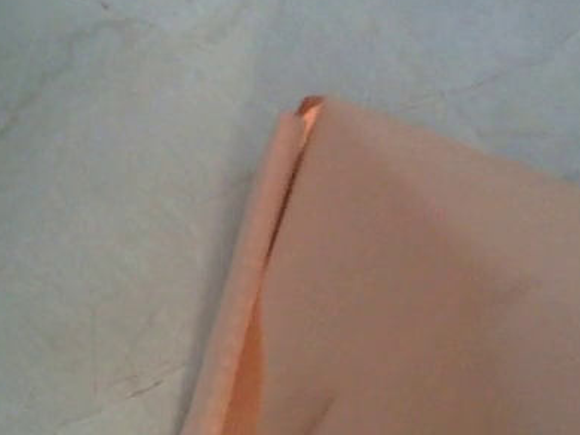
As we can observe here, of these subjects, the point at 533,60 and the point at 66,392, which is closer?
the point at 66,392

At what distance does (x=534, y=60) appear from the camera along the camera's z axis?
0.206 metres

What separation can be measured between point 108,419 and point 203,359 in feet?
0.095

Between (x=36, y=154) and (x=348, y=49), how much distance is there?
99mm

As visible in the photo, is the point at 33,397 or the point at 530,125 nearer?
the point at 33,397

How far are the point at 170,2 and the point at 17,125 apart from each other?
0.058 meters

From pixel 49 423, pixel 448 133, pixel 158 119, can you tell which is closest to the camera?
pixel 49 423

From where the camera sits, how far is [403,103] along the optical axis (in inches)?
7.43

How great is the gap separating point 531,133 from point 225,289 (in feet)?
0.376

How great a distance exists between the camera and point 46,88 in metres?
0.161

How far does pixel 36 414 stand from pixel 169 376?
0.115ft

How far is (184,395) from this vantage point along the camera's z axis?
152 mm

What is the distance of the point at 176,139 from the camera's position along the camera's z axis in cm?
16.7

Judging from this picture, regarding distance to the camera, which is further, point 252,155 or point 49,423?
point 252,155

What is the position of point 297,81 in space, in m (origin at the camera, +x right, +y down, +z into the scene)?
(0.002, -0.041, 0.181)

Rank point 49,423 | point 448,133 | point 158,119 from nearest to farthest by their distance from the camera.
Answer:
point 49,423
point 158,119
point 448,133

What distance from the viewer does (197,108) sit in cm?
17.1

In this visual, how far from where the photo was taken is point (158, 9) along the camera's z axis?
0.175m

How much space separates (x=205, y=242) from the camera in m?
0.163

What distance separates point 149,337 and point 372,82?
103 millimetres

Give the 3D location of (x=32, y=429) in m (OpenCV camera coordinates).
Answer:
(-0.065, 0.054, 0.141)

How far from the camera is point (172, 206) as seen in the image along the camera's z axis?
0.163 metres

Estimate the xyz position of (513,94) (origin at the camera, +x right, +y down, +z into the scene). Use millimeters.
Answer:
(73, -40, 200)
